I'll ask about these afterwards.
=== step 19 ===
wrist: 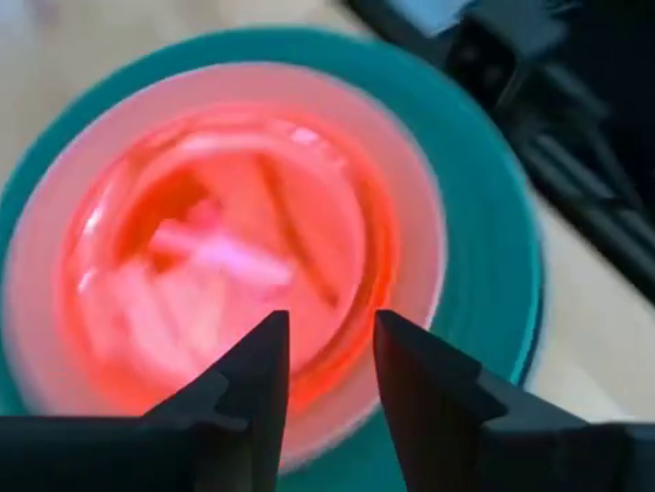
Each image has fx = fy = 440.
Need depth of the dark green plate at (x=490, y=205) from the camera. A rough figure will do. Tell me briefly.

8 in or so.

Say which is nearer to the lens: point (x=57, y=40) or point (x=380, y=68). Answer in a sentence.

Point (x=380, y=68) is the nearer one.

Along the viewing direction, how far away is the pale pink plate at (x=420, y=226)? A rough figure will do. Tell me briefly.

7 in, roughly.

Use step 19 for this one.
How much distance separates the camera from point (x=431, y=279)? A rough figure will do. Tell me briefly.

7 in or so.

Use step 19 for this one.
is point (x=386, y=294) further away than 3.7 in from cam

yes

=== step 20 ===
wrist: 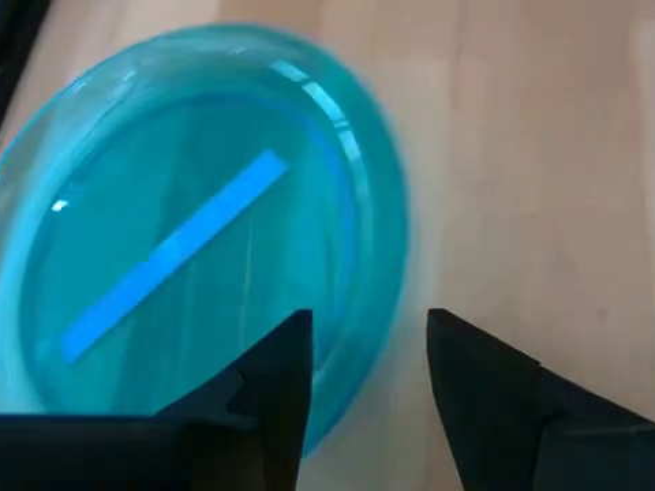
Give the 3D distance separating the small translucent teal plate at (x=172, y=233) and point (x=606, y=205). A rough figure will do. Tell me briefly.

Around 5 in, point to point.

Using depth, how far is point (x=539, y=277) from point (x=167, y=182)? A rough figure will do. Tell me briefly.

About 5 in.

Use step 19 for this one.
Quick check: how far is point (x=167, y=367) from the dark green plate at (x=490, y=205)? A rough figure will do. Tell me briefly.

About 6 in.

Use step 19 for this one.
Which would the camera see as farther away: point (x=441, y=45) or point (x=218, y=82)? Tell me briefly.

Probably point (x=441, y=45).

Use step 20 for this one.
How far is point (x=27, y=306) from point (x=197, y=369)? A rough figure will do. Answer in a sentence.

The distance is about 3 in.

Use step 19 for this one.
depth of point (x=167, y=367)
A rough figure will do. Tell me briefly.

Close to 7 in.

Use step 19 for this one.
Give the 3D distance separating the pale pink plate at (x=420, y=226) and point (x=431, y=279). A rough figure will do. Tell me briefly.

Looks like 1 in.

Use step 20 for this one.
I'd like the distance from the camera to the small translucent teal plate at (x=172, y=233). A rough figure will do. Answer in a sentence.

I'd estimate 6 in.

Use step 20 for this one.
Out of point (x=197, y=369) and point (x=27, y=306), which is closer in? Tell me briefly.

Point (x=197, y=369).

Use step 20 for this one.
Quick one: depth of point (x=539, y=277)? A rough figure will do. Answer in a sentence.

Its depth is about 4 in.

